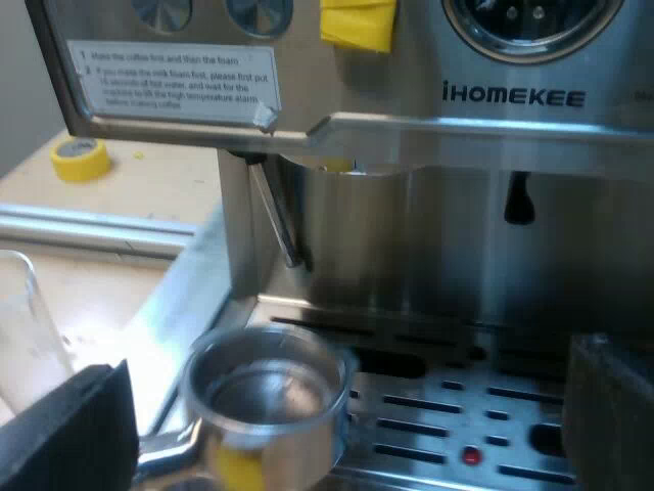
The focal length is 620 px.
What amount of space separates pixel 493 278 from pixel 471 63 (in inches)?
7.86

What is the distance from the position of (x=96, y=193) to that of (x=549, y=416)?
0.478 metres

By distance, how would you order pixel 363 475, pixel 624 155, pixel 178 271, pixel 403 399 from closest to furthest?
pixel 624 155 → pixel 363 475 → pixel 403 399 → pixel 178 271

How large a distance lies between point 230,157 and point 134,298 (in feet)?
0.635

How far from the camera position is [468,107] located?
18.6cm

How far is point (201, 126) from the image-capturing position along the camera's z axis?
0.212 meters

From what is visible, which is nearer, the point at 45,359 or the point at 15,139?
the point at 45,359

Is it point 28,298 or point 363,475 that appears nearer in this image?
point 363,475

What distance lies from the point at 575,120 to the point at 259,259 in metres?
0.249

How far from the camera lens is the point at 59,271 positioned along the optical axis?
530mm

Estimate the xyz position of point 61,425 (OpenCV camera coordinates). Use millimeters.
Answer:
(-35, 21, 80)

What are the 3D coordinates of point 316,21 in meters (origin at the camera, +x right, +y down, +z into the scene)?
(-0.006, -0.068, 0.181)

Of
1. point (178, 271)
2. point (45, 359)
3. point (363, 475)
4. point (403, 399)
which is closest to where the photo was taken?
point (363, 475)

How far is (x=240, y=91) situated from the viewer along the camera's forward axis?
0.201 metres

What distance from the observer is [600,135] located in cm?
18.1

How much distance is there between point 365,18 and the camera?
172 mm

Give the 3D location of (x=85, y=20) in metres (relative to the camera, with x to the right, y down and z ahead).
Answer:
(-0.079, -0.075, 0.199)

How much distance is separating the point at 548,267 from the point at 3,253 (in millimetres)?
309

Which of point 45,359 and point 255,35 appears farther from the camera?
point 45,359

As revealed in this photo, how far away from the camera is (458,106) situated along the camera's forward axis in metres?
0.187

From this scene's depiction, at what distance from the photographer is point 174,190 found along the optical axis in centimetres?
62.0

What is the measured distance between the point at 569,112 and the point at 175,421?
25.6cm

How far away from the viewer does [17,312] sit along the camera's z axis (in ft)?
1.107
